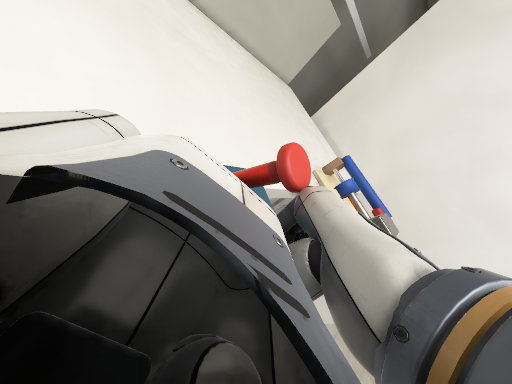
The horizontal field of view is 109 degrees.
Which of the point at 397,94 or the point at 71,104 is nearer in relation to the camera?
the point at 71,104

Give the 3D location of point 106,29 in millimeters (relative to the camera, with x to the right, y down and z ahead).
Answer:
(-257, -279, 313)

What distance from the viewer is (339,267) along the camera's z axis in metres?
0.074

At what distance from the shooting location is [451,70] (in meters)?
0.850

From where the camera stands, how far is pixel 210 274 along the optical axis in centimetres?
6.3

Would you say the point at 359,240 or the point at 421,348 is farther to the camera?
the point at 359,240

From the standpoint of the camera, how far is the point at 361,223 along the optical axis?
0.089 m

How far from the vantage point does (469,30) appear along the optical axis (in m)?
0.815

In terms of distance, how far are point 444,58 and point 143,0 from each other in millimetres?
1257

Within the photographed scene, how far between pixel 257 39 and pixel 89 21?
918 millimetres

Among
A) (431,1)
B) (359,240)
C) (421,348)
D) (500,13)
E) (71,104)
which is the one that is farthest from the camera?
(431,1)

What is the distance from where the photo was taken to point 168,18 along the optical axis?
517mm

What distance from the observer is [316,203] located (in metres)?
0.113

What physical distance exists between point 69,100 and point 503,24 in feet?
4.831

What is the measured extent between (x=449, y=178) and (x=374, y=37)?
5.540ft

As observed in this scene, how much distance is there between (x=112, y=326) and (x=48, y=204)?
25 mm

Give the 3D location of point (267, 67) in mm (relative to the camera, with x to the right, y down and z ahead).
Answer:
(72, -781, 1144)

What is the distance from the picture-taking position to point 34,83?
191 millimetres

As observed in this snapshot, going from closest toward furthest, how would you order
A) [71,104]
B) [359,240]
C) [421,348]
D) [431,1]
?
[421,348], [359,240], [71,104], [431,1]

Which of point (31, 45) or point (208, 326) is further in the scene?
point (31, 45)

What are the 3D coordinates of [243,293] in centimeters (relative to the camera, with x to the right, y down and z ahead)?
(-0.5, 3.8, 6.8)

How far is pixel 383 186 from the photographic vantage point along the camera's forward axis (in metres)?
1.015

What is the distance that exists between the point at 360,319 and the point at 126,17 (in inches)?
23.29
